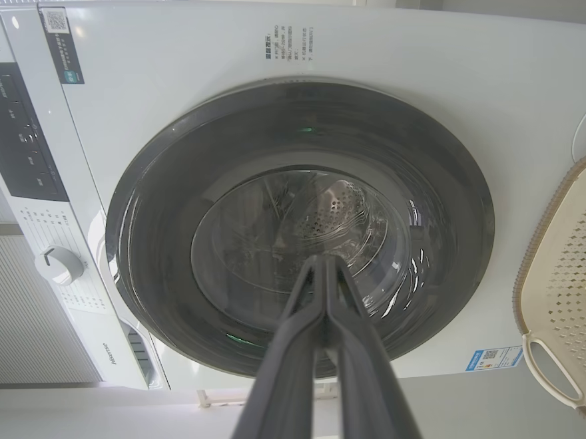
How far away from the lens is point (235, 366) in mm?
526

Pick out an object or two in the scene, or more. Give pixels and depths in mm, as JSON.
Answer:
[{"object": "dial", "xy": [61, 265], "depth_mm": 441}]

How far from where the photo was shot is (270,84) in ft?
0.983

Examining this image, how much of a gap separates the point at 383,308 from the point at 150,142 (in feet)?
1.282

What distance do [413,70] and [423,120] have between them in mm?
65

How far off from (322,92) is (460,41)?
16.1cm

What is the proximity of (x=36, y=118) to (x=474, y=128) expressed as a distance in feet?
1.570

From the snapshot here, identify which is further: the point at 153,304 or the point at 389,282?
the point at 389,282

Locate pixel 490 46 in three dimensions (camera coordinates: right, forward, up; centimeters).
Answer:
(20.4, 33.0, 18.0)

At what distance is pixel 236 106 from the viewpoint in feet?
1.003

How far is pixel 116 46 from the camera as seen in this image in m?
0.327

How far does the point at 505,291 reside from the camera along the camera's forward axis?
0.499 metres

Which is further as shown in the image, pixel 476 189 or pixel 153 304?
pixel 153 304

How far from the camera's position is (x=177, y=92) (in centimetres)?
35.0

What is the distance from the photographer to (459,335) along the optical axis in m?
0.549

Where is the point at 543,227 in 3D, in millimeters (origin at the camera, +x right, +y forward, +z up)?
(343, 421, -10)

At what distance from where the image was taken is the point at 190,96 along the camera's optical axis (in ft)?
1.158
